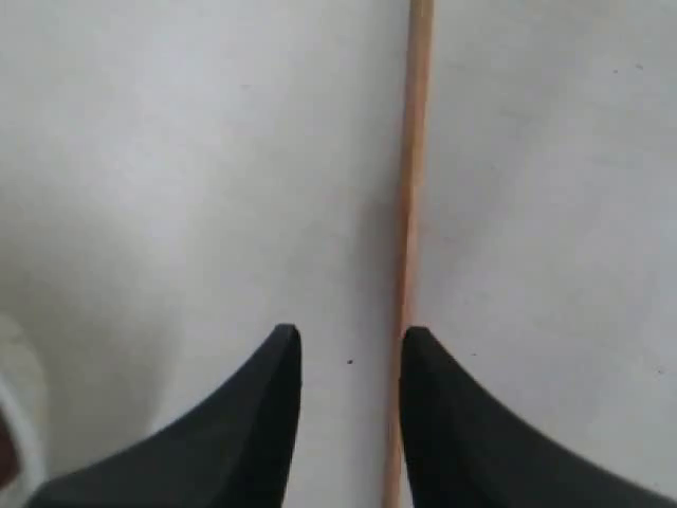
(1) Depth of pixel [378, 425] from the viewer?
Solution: I'd say 7.8 inches.
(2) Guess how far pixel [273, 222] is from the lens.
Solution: 7.0 inches, roughly.
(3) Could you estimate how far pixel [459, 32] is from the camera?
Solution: 6.8 inches from the camera.
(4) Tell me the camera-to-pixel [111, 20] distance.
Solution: 6.4 inches or so.
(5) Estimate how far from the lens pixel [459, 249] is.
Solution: I'd say 7.3 inches.
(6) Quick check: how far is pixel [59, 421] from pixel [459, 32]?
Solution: Somewhere around 7.5 inches.
